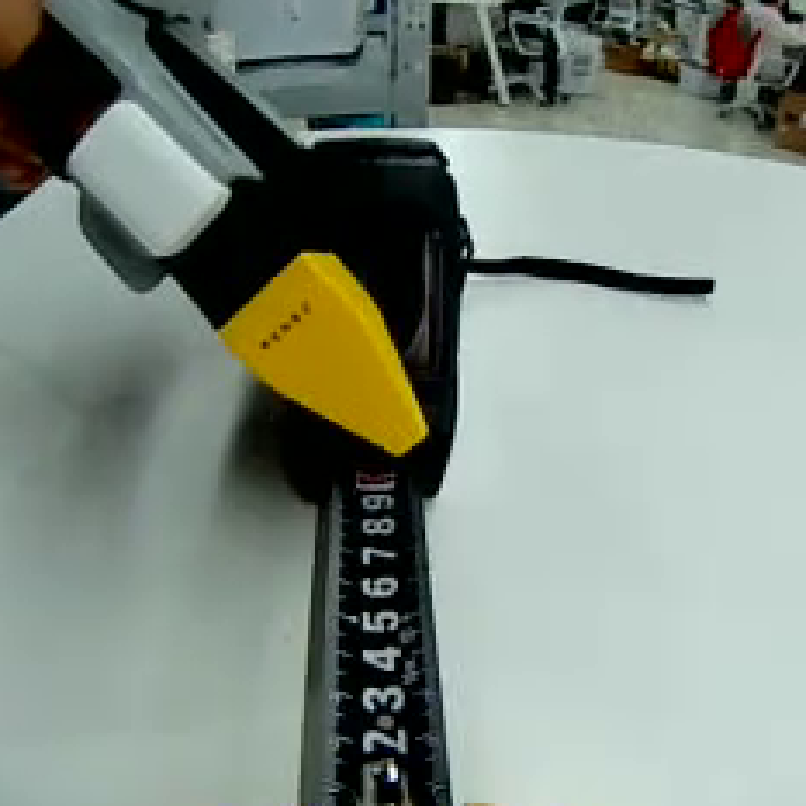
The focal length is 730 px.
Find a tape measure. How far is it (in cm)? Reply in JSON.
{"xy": [378, 790], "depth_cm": 11.8}
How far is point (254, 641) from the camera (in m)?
0.17
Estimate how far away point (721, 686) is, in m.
0.15
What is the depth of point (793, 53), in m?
3.92
